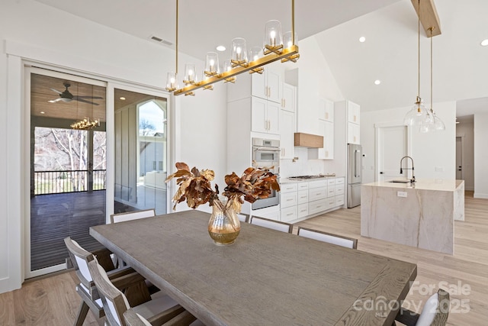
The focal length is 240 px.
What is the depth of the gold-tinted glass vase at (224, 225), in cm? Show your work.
Edges: (224, 201), (224, 245)
Physical span ≈ 27.7 cm
Span in pixels = 245 − 201 = 44 px
Depth = focal length × physical span ÷ span in pixels = 240 × 27.7 ÷ 44 = 151.1 cm
